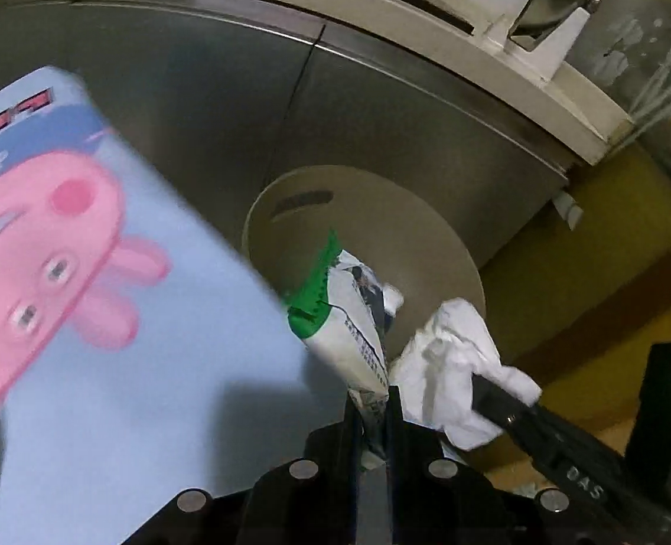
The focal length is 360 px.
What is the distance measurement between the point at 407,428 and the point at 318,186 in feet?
0.936

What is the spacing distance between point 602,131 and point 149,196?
0.499m

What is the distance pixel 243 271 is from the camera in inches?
7.86

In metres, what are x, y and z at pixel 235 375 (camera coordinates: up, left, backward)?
(-0.050, 0.050, -0.169)

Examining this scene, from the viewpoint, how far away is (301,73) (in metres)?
0.382

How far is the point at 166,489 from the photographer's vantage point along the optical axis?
12.8 centimetres

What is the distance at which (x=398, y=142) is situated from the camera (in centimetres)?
43.0

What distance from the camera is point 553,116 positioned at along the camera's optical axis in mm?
346

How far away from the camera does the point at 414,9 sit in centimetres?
31.3

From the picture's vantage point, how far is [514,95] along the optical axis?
1.124 feet

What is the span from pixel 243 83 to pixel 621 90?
1.759 feet

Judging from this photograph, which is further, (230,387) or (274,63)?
(274,63)

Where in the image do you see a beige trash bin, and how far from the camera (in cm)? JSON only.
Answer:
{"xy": [438, 248], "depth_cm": 35.9}

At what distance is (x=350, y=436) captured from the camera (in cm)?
9.1

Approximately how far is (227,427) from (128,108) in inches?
19.40

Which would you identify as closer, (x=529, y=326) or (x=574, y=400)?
(x=574, y=400)

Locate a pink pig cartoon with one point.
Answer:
(39, 254)

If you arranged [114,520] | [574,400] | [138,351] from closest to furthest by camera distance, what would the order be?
[114,520]
[138,351]
[574,400]

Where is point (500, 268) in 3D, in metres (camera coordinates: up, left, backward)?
(0.010, -0.268, -0.549)
